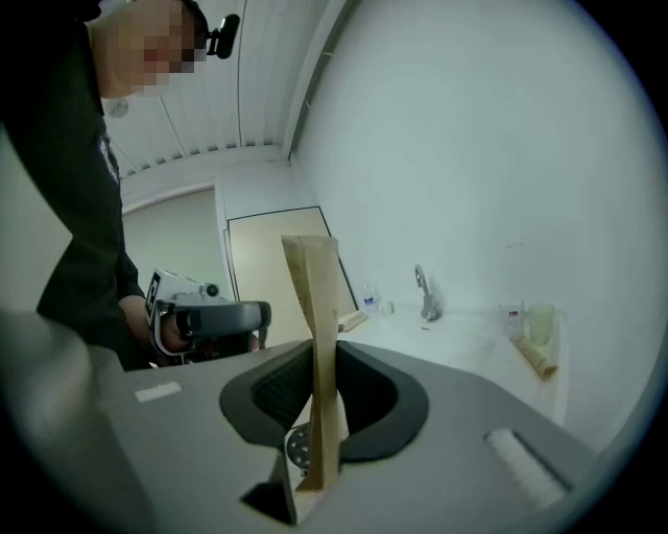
Is pixel (361, 168) more in the foreground than the flat brown paper pouch @ (314, 314)? Write 1 for yes and 0 for no. -> 0
Figure out the depth difference between pixel (273, 130) and the closer pixel (277, 372)
[cm] Leave out the unit. -> 142.9
pixel (407, 227) vs pixel (260, 277), which is further away -> pixel (260, 277)
distance camera pixel (318, 121)
[cm] Leave out the unit. -> 114.9
Say whether pixel (418, 185) is located less than 30 cm from the camera that shot this. Write 1 for yes and 0 for no. -> 0
how far apart pixel (407, 227) and the flat brown paper pouch @ (314, 314)
[cm] Leave out the unit. -> 75.6
